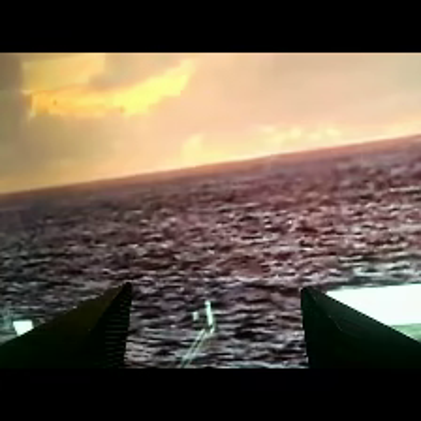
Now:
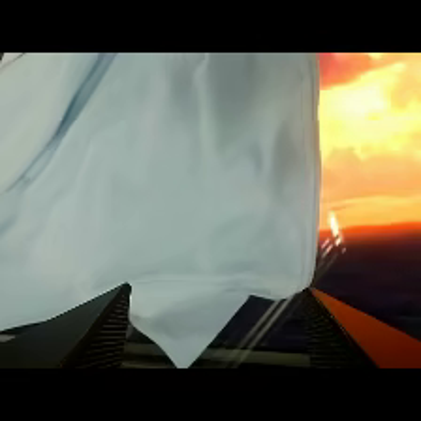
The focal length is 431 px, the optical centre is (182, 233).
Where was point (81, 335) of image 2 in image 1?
on the gripper
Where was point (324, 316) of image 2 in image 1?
on the gripper
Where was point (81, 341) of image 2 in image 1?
on the gripper
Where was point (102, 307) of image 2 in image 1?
on the gripper
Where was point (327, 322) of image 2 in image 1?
on the gripper
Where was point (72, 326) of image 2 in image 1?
on the gripper
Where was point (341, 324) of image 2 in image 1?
on the gripper
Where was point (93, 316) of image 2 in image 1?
on the gripper
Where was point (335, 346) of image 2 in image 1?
on the gripper
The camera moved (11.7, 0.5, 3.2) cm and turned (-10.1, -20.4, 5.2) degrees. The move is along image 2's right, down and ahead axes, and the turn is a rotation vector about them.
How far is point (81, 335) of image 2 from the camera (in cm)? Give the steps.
In image 1: it moves with the camera, so can't triangulate
Depth ≈ 12.4 cm
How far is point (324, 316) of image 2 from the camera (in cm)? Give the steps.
In image 1: it moves with the camera, so can't triangulate
Depth ≈ 14.7 cm
